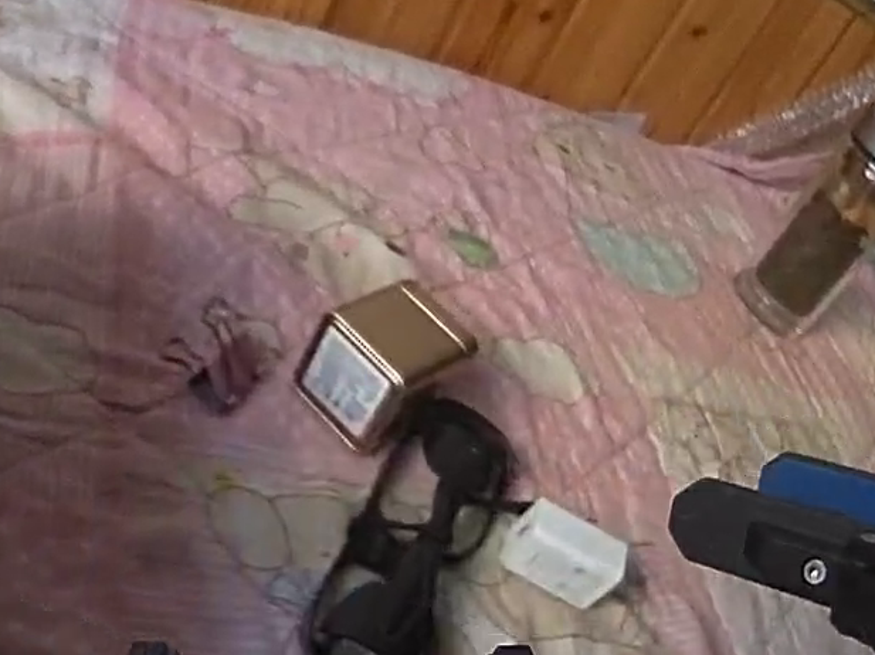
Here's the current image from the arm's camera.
in the photo, does the tin at <380, 365> have to go down or up to get to the jar? Answer in JSON. -> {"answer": "up"}
which way does the jar need to move to get to the tin at <380, 365>? left or right? Answer in JSON. -> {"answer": "left"}
Considering the gripper fingers open to 6.9 centimeters, is the tin at <380, 365> too wide to fit between them? Answer in JSON. -> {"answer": false}
To get to the jar, which way along the depth axis does the tin at <380, 365> move, closer to the camera or farther from it? Answer in JSON. -> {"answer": "farther"}
